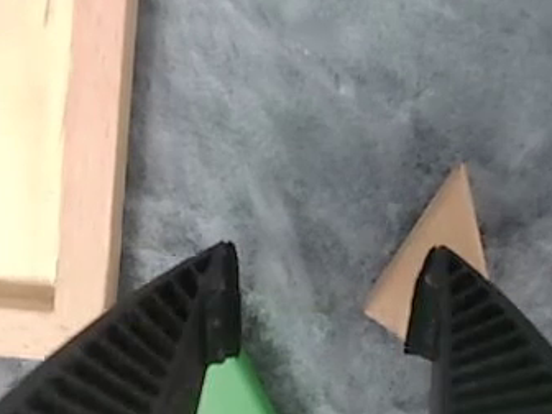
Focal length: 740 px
Q: How far does the surface at column 278, row 201 sit from the small tan triangle seen at column 449, row 220 (centimetres)? Format: JSON
A: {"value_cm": 3.4}
Q: For the log: distance between the surface at column 23, row 99 and the surface at column 308, row 69 (centimetres)? Format: JSON
A: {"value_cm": 5.6}
Q: depth from camera for the small tan triangle seen at column 449, row 220
Report lengths in centimetres. Format: JSON
A: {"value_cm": 14.1}
Q: Tell me the distance from the viewpoint to the surface at column 490, row 240. Report lengths in centimetres. Format: JSON
A: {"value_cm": 14.9}
